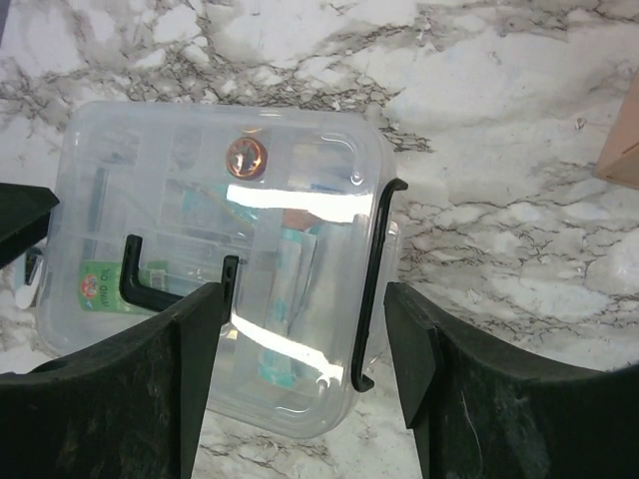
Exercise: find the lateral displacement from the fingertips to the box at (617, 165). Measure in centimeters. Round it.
right 19 cm
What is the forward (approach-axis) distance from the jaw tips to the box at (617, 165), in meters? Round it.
0.10 m
